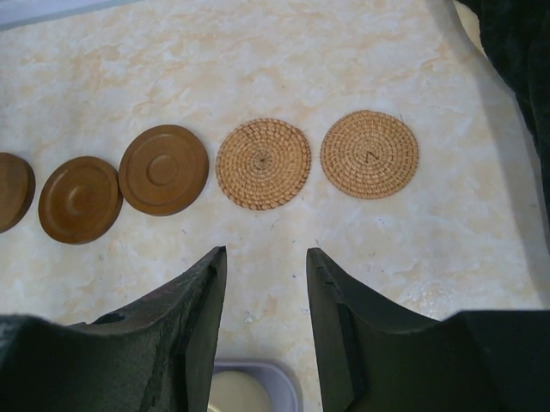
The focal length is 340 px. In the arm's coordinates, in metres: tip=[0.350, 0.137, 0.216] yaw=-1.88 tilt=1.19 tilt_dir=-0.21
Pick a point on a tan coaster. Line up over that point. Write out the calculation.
Tan coaster: pixel (264, 156)
Going straight down, the gripper lands at: (311, 288)
Error right in the picture ≈ -0.048 m
Error up in the picture ≈ 0.142 m
Picture right, in the arm's axes = (cos(yaw), sin(yaw)) = (cos(-1.88), sin(-1.88)) = (-0.304, -0.953)
Picture up, in the arm's axes = (-sin(yaw), cos(yaw)) = (0.953, -0.304)
Move = error right × picture right + error up × picture up = -0.048 × (-0.304, -0.953) + 0.142 × (0.953, -0.304) = (0.150, 0.003) m
Goal = tip + move = (0.350, 0.137) + (0.150, 0.003) = (0.500, 0.140) m
Length of the move = √(0.150² + 0.003²) = 0.150 m
Already lined up (within 0.02 m)? 0.150 ≥ 0.02, so no
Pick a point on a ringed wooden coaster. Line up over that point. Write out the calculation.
Ringed wooden coaster: pixel (18, 186)
Going straight down, the gripper lands at: (311, 288)
Error right in the picture ≈ -0.367 m
Error up in the picture ≈ 0.127 m
Picture right, in the arm's axes = (cos(yaw), sin(yaw)) = (cos(-1.88), sin(-1.88)) = (-0.304, -0.953)
Picture up, in the arm's axes = (-sin(yaw), cos(yaw)) = (0.953, -0.304)
Move = error right × picture right + error up × picture up = -0.367 × (-0.304, -0.953) + 0.127 × (0.953, -0.304) = (0.233, 0.311) m
Goal = tip + move = (0.350, 0.137) + (0.233, 0.311) = (0.583, 0.448) m
Length of the move = √(0.233² + 0.311²) = 0.389 m
Already lined up (within 0.02 m)? 0.389 ≥ 0.02, so no
